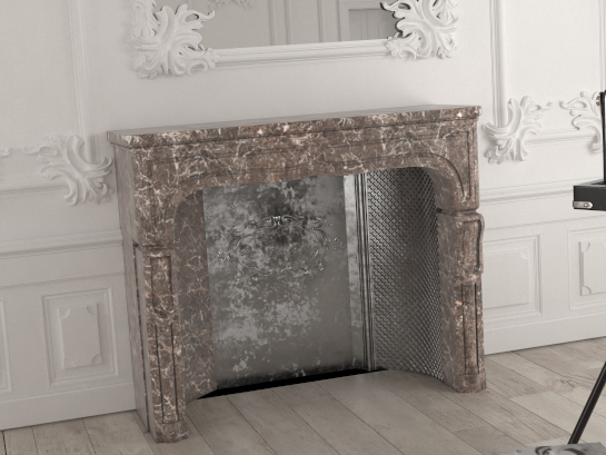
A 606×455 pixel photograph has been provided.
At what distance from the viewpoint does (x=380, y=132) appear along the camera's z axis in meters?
4.07

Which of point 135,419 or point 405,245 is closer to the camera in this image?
point 135,419

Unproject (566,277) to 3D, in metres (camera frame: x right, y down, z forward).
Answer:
(1.30, 0.25, 5.00)

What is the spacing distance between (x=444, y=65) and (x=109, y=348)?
6.62 ft

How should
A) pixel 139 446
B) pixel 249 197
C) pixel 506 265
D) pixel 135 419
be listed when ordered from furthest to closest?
1. pixel 506 265
2. pixel 249 197
3. pixel 135 419
4. pixel 139 446

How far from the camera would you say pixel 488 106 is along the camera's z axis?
4.74 meters

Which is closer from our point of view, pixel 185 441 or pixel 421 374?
pixel 185 441

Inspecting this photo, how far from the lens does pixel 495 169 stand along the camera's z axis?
15.7ft

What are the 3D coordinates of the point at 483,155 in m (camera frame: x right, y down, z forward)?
(0.86, -0.35, 4.77)

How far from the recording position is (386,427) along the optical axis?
401cm

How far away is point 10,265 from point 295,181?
53.2 inches

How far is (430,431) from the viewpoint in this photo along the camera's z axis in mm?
3951

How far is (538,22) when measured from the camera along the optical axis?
15.7 ft

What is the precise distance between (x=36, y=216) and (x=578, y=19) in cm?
275

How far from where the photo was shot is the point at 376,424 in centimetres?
404

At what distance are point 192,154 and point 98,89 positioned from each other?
2.00ft

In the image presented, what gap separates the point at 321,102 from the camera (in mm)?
4460

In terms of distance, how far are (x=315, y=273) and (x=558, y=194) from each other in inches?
50.0

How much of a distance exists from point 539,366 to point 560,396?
0.42 meters

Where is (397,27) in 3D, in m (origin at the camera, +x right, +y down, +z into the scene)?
(0.43, -0.92, 4.52)

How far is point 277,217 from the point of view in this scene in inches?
180

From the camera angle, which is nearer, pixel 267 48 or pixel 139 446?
pixel 139 446

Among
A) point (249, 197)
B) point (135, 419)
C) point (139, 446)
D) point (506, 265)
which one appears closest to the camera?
point (139, 446)
